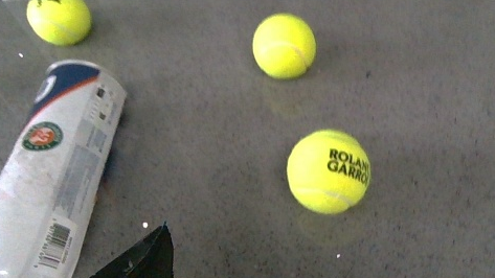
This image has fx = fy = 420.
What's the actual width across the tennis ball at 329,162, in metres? 0.07 metres.
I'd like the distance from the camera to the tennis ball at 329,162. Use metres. 0.32 metres.
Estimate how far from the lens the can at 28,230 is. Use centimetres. 30 centimetres.
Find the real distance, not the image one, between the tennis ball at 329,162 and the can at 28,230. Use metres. 0.22 metres.
